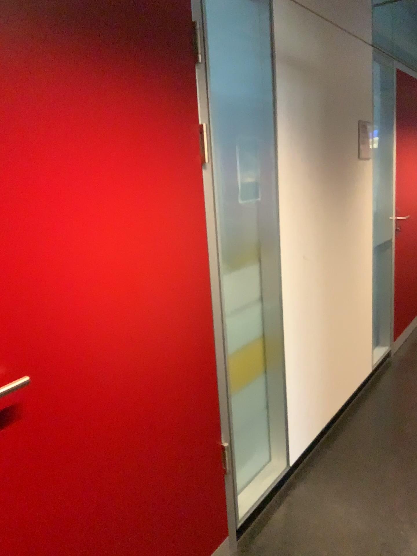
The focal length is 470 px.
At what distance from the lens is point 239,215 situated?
1987 mm

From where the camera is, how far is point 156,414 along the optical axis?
1428 mm

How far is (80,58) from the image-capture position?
3.65ft

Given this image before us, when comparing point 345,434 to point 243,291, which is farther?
point 345,434

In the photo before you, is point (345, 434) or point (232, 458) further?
point (345, 434)

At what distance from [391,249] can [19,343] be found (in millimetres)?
3023

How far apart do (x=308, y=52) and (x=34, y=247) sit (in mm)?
1683

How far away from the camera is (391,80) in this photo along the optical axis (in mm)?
3209

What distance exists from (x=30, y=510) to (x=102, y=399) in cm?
30

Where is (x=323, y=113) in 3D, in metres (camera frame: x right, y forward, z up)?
(0.58, 2.32, 0.79)

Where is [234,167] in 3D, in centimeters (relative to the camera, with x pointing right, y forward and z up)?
(12, 199, 45)

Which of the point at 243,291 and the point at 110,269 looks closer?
the point at 110,269

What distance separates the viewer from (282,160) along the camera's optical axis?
1987 mm

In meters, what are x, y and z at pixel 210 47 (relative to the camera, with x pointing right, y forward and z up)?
(0.01, 1.69, 0.81)

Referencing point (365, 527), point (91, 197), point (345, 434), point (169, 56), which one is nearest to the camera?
point (91, 197)

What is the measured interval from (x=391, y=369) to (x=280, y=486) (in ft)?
5.29

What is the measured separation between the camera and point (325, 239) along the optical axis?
2441 millimetres

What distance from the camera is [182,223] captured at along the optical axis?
1.48 m

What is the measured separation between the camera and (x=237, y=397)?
1.99 metres

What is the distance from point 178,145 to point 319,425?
69.9 inches

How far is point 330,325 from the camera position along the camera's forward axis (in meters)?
2.56

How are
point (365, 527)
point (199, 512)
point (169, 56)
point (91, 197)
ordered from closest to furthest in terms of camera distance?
point (91, 197) < point (169, 56) < point (199, 512) < point (365, 527)

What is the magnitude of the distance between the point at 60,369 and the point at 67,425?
0.48 feet
